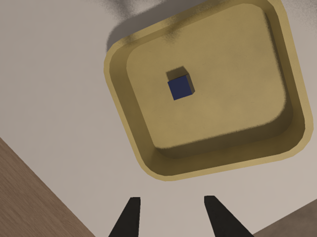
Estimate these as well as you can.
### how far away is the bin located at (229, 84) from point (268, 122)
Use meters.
0.069 m

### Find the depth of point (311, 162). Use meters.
0.309 m

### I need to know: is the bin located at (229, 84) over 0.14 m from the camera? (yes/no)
yes

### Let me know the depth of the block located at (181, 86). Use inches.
11.9 in

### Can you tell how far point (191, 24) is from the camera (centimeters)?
30.2 cm

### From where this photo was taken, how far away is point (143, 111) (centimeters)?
35.1 cm

